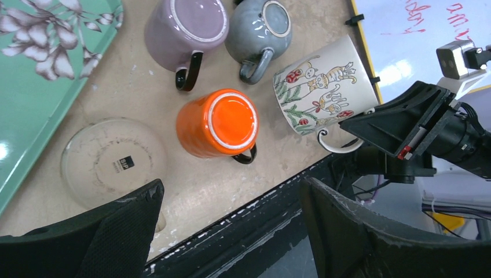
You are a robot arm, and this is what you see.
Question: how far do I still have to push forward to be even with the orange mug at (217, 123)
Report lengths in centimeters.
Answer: 13.2

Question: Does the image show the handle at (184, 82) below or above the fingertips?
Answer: Above.

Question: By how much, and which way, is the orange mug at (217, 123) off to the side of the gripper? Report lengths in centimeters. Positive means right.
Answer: -2.9

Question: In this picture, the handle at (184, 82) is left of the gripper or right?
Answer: left

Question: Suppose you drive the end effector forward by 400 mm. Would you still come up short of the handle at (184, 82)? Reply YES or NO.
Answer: NO.

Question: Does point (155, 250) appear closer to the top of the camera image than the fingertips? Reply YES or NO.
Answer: NO.

